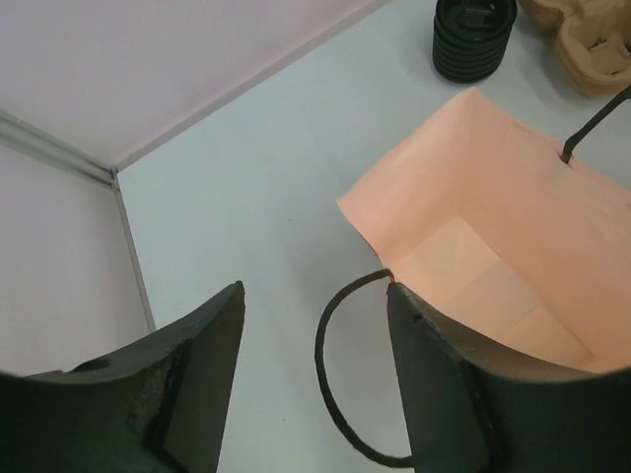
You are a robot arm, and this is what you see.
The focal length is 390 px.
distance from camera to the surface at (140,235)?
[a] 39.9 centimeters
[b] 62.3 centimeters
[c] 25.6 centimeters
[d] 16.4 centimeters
b
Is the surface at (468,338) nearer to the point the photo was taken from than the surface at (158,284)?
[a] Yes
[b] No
a
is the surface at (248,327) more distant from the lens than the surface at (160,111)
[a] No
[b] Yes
a
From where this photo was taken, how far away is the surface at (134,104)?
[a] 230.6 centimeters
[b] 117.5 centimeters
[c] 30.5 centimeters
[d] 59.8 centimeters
d
